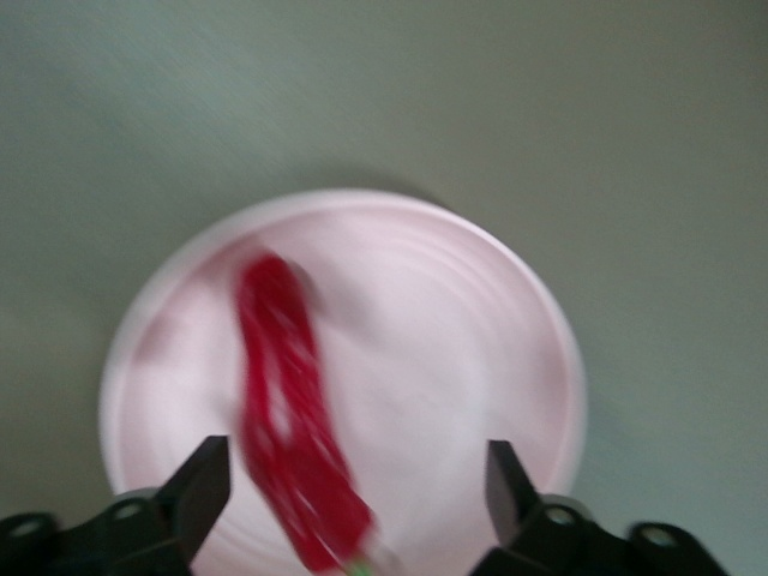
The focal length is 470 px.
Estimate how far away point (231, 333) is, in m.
0.195
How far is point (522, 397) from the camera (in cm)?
21.7
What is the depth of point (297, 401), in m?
0.185
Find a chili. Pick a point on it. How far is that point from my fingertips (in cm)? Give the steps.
Where the fingertips would meet: at (358, 469), depth ≈ 16.4 cm
Chili: at (294, 421), depth ≈ 18.5 cm
Forward = object depth - fingertip depth = 18.5 - 16.4 = 2.1 cm
Right of the fingertips ≈ -2.7 cm
Down from the fingertips ≈ -1.1 cm
Total distance = sqrt(forward^2 + right^2 + down^2) = sqrt(2.1^2 + (-2.7)^2 + (-1.1)^2) = 3.6 cm
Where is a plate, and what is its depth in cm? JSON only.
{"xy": [455, 359], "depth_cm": 21.1}
